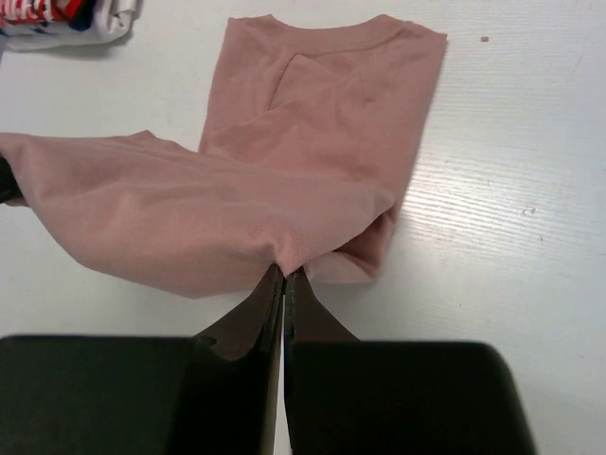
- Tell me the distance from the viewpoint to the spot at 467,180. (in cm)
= 31.4
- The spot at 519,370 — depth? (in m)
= 0.285
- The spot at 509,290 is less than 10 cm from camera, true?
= No.
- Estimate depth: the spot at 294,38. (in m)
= 0.394
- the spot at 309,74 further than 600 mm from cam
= No.
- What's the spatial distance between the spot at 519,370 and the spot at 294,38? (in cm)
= 37.7
